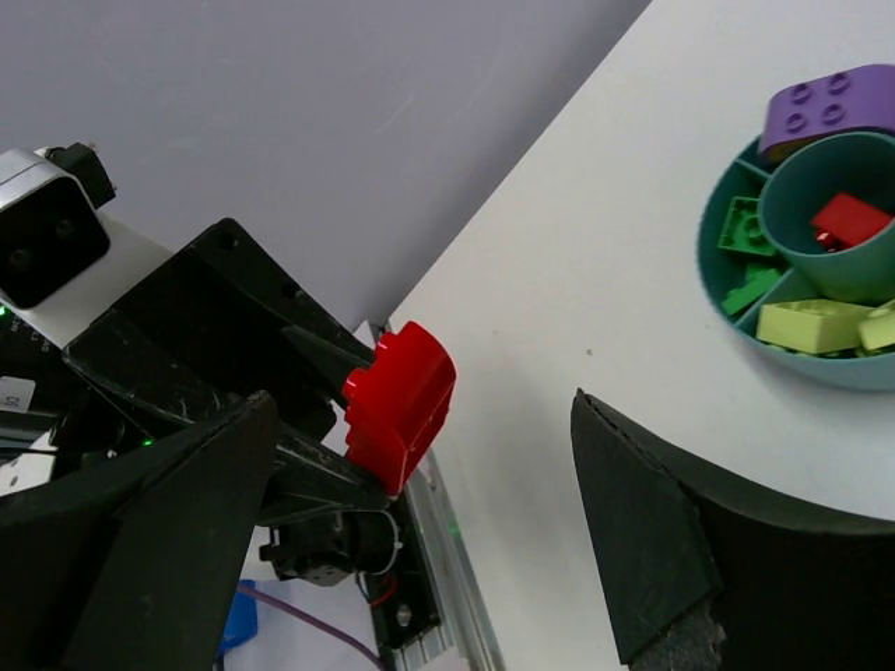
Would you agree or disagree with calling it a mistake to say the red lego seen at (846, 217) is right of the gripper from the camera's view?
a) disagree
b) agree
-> a
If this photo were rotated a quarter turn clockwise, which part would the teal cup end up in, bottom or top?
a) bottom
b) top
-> a
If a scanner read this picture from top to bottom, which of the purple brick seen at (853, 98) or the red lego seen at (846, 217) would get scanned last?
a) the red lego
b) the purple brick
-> a
